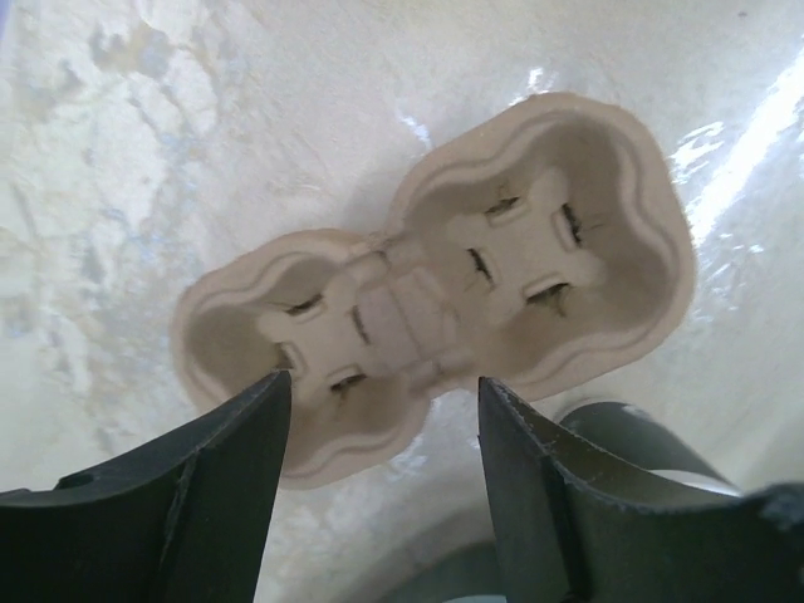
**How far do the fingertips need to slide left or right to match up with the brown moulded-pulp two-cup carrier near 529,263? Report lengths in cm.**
6 cm to the right

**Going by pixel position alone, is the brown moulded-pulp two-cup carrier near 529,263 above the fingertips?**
yes

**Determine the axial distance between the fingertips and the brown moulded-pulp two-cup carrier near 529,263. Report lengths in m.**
0.08 m

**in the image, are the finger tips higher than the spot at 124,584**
yes

